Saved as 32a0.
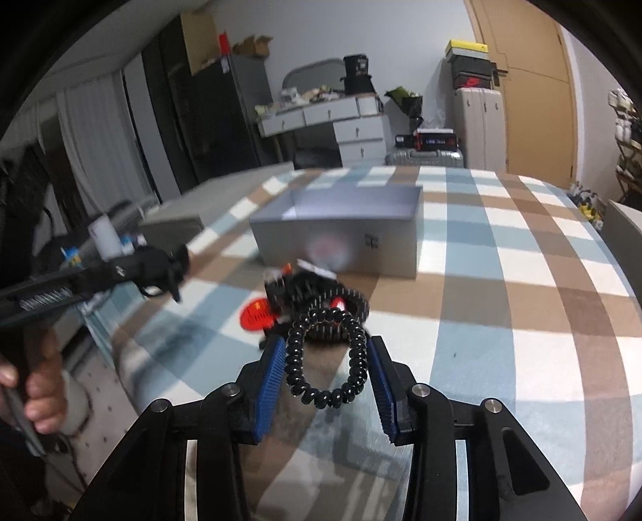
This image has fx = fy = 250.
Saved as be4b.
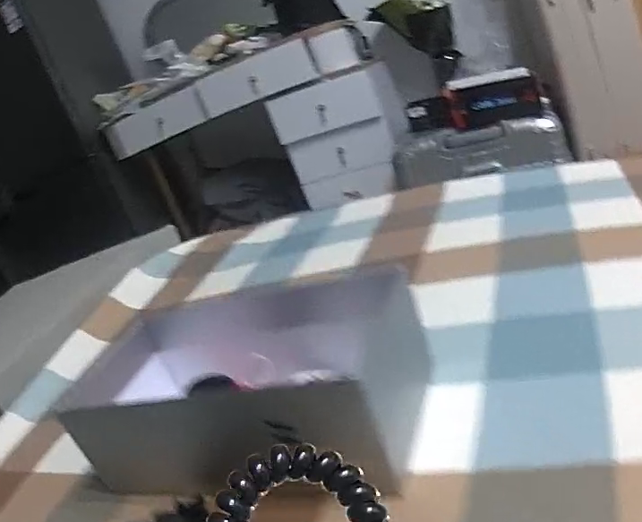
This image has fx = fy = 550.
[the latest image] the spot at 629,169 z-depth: 50 cm
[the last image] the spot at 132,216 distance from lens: 206 cm
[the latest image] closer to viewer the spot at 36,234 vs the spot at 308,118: the spot at 308,118
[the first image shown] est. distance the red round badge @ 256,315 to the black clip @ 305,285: 6 cm
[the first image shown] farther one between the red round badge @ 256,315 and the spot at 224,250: the spot at 224,250
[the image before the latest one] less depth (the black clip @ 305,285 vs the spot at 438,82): the black clip @ 305,285
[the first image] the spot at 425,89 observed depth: 151 cm
